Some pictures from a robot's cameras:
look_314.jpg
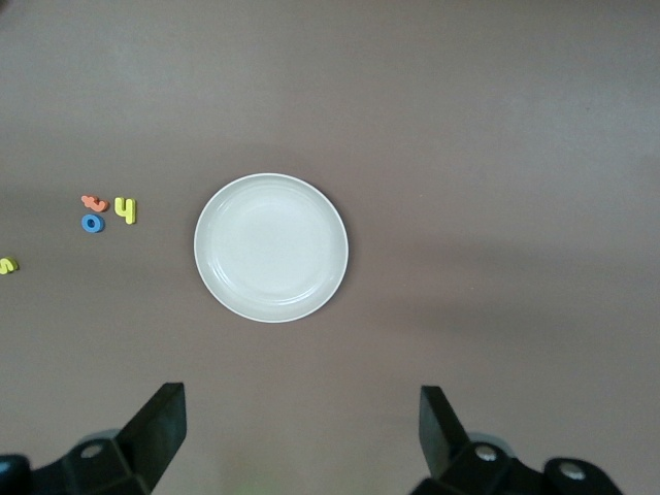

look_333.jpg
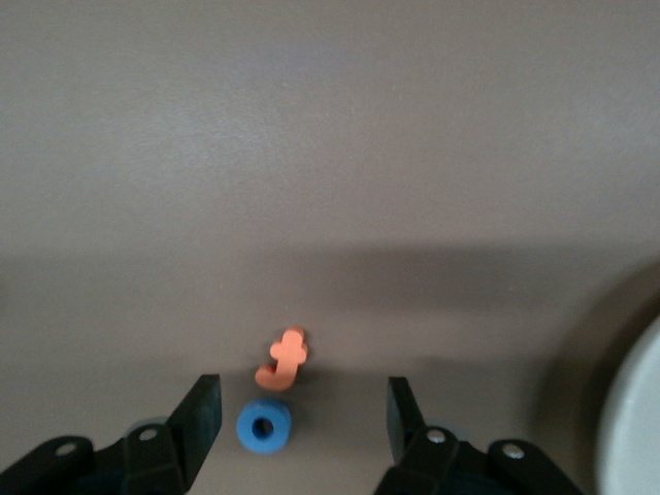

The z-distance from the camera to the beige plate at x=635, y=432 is 18.3 cm.
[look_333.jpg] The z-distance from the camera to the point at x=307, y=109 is 18.0 cm.
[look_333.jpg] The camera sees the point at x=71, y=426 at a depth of 19.9 cm.
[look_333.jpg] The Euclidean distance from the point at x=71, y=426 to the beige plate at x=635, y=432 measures 27.2 cm.
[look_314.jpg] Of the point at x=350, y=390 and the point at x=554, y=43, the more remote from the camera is the point at x=350, y=390.
